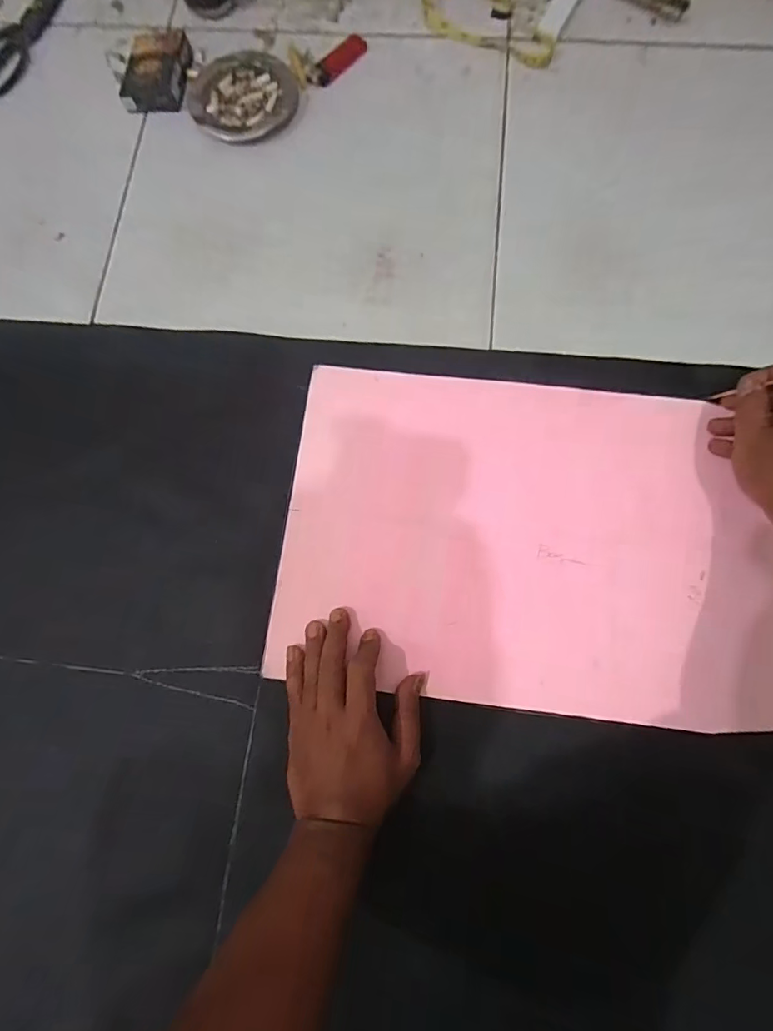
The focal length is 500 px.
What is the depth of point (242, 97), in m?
0.54
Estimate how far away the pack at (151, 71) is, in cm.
55.3
